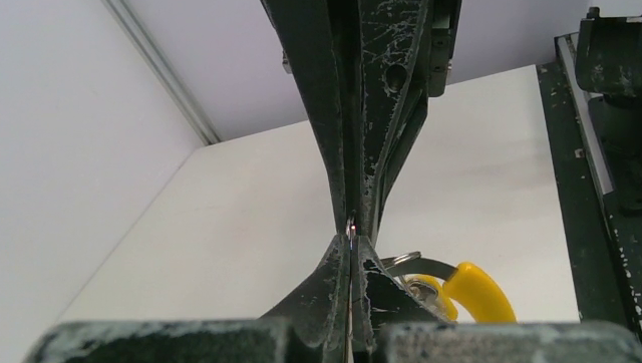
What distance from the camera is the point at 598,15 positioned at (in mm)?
354

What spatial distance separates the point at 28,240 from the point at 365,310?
28.33 inches

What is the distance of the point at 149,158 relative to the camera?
0.865 m

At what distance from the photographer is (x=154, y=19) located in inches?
34.10

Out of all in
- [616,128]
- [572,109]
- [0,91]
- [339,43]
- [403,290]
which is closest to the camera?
[403,290]

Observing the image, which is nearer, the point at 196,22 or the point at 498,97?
the point at 498,97

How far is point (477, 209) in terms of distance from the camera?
46.5cm

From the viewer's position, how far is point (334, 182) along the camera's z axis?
0.167 meters

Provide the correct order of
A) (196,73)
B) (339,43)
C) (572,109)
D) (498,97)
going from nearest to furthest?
(339,43), (572,109), (498,97), (196,73)

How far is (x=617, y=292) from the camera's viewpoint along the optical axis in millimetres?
330

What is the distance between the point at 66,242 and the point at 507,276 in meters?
0.649

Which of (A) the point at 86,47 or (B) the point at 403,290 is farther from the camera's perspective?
(A) the point at 86,47

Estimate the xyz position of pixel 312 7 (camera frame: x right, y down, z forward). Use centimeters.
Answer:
(-0.2, -5.1, 13.0)

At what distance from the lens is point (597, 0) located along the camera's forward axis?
1.157 ft

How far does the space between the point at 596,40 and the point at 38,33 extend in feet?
2.559

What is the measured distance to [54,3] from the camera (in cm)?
75.3

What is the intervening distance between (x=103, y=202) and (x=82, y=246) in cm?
8.3

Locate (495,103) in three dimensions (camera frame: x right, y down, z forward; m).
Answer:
(0.252, -0.112, 0.609)

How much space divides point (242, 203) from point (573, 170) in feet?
1.561

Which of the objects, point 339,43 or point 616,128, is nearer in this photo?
point 339,43

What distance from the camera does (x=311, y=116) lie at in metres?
0.158

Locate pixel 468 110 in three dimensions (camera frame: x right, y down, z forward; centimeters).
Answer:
(21.8, -10.4, 62.3)

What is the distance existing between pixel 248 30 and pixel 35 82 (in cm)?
35.0
